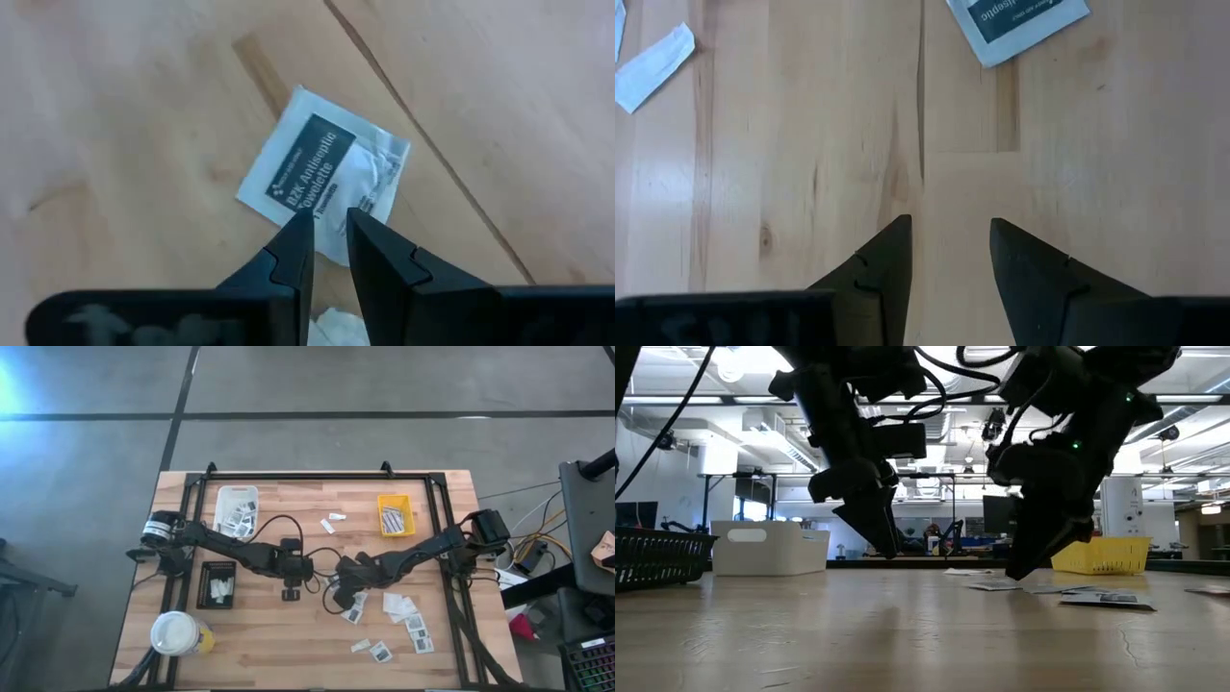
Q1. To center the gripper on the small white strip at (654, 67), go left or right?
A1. Left

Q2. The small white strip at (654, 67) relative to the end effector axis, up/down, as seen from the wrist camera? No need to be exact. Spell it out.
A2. Fifty-four millimetres up

